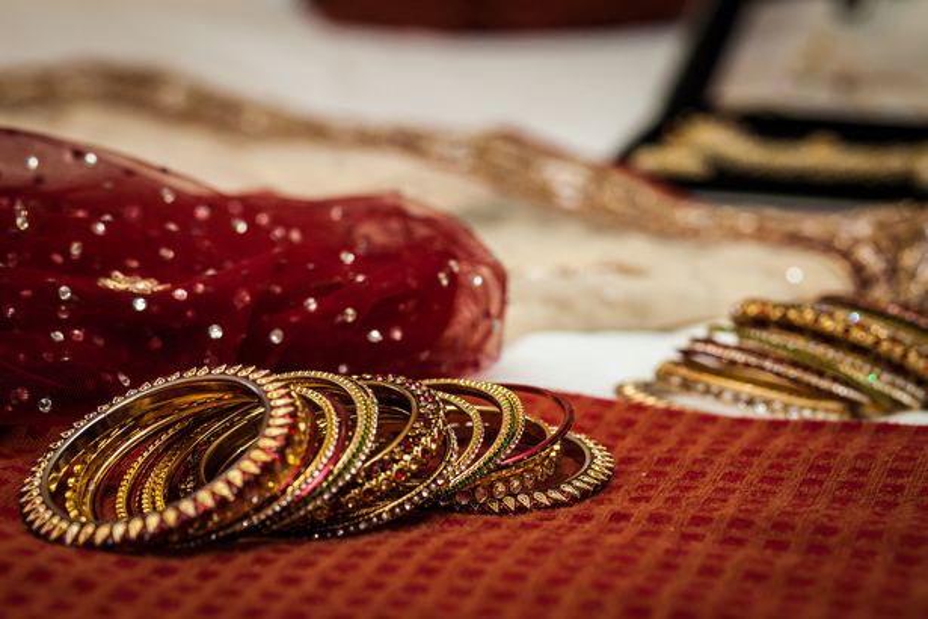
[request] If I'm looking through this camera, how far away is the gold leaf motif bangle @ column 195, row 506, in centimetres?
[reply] 30.4 cm, roughly.
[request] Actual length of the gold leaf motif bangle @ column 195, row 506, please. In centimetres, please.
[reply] Estimated 7.0 cm.
